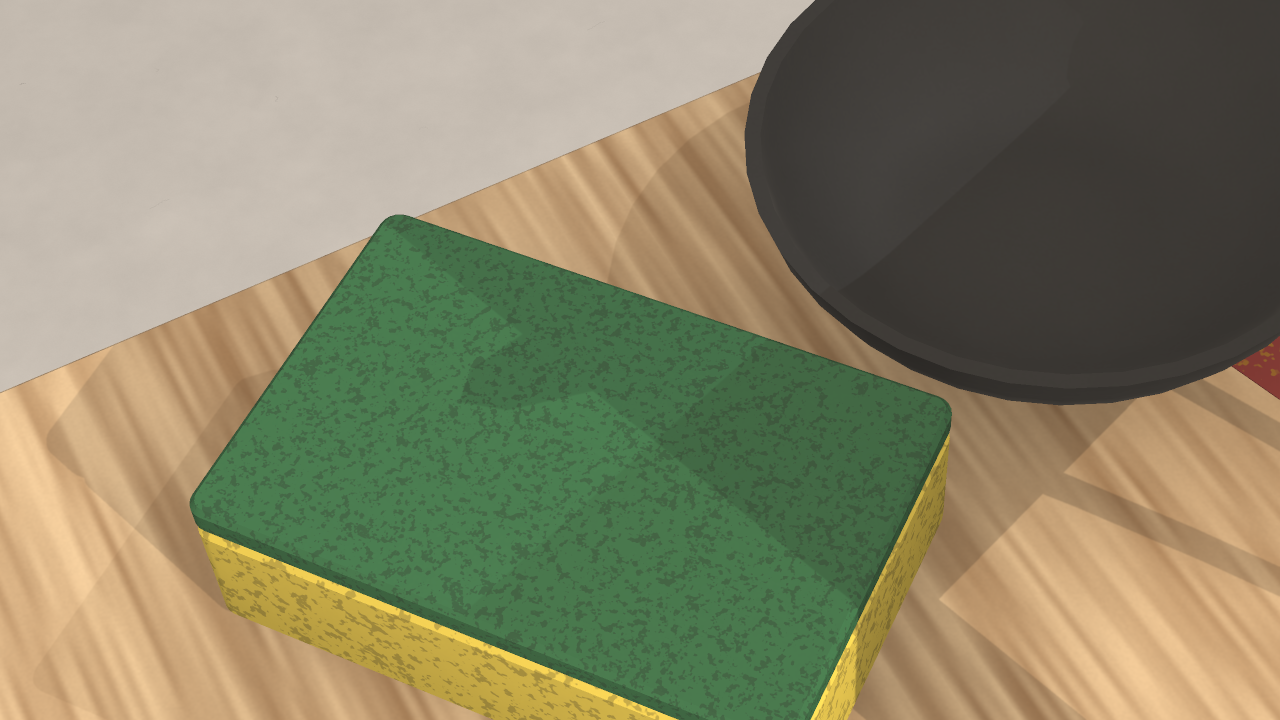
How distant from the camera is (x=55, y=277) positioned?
1609 millimetres

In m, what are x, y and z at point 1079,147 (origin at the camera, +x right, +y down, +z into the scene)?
(0.087, -0.042, 0.466)

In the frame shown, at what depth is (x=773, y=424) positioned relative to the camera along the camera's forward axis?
39.4 centimetres

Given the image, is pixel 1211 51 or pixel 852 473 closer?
pixel 852 473

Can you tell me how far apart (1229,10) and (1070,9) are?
0.104 ft

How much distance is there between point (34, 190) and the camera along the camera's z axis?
165.8 cm

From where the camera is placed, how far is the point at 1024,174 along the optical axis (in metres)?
0.463

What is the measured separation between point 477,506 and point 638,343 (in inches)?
1.65

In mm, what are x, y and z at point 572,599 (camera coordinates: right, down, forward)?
(-11, 38, 375)

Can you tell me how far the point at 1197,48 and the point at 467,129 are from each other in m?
1.234

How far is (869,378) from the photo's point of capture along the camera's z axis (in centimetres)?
39.8

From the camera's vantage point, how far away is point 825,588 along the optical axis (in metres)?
0.374

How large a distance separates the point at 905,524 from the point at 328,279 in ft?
0.442

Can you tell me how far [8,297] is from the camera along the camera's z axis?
160.0cm

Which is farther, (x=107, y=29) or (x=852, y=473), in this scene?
(x=107, y=29)

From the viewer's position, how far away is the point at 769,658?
36.7cm

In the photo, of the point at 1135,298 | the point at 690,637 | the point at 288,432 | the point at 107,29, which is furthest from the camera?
the point at 107,29
